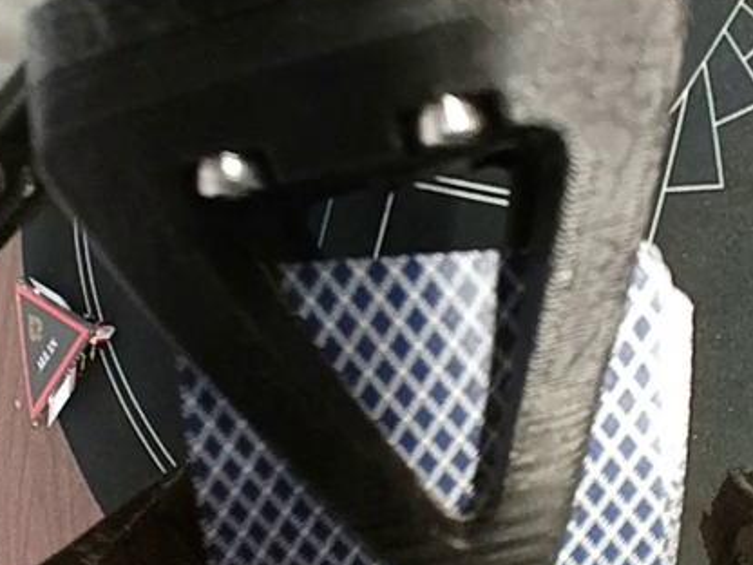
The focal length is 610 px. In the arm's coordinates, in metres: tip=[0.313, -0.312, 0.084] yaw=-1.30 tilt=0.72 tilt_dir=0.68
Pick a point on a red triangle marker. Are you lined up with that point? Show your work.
Red triangle marker: at (47, 352)
Going straight down, the gripper lands at: (459, 514)
Offset right in the image ~ -0.200 m
Offset up in the image ~ 0.015 m
Image right, in the arm's axes = (cos(yaw), sin(yaw)) = (cos(-1.30), sin(-1.30)) = (0.267, -0.964)
Image up, in the arm's axes = (-sin(yaw), cos(yaw)) = (0.964, 0.267)
Move = offset right * image right + offset up * image up = -0.200 * (0.267, -0.964) + 0.015 * (0.964, 0.267) = (-0.039, 0.197) m
New position = tip + move = (0.313, -0.312) + (-0.039, 0.197) = (0.274, -0.115) m
Length of the move = sqrt((-0.039)**2 + 0.197**2) = 0.201 m
Lined up (within 0.02 m)? 0.201 >= 0.02, so no
